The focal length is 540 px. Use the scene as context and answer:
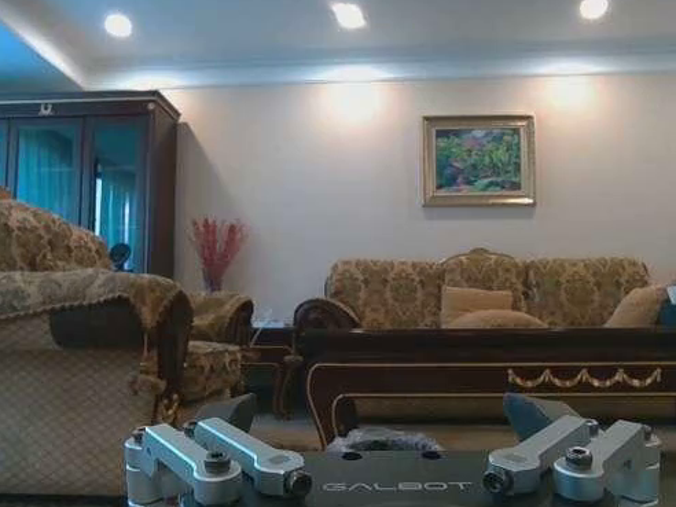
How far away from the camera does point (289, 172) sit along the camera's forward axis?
3.992 m

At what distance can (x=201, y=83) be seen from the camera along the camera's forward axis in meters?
4.151

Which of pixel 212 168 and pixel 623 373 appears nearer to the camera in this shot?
pixel 623 373

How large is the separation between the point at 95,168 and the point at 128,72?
37.51 inches

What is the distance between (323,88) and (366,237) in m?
1.158

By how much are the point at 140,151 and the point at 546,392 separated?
10.011ft

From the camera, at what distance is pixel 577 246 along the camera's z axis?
3.732 metres

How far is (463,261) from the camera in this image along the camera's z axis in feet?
11.686

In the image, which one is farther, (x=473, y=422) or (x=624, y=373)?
(x=473, y=422)

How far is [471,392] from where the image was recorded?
62.84 inches

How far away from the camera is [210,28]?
12.433ft

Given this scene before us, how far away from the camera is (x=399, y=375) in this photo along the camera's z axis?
1.621 meters

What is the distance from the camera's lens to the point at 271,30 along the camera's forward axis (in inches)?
150.45

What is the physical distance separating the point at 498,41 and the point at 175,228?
106.01 inches

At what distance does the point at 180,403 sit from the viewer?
1.722 meters

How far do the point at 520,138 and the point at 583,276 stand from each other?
43.72 inches

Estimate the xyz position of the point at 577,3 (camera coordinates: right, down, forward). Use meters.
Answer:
(1.531, -1.593, 3.476)

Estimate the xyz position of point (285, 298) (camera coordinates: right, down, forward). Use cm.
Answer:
(-36.8, 32.6, 384.1)

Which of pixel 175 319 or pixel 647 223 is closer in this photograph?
pixel 175 319

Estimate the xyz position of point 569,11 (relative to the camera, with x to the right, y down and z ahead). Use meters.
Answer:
(1.514, -1.576, 3.558)

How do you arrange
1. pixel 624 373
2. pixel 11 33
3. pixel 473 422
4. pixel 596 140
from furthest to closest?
1. pixel 596 140
2. pixel 11 33
3. pixel 473 422
4. pixel 624 373

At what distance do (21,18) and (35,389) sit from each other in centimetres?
289.8

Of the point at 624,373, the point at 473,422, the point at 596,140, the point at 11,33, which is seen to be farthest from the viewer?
the point at 596,140
